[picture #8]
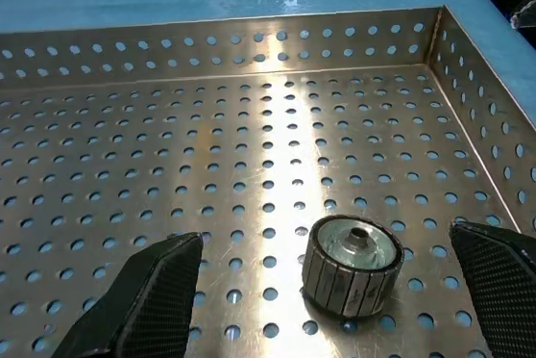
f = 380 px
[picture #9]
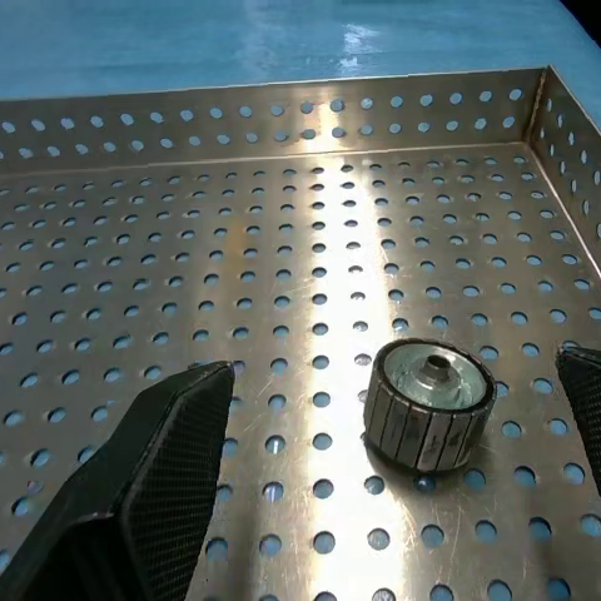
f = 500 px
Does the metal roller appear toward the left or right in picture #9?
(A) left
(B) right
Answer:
(B) right
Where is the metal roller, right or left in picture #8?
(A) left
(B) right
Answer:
(B) right
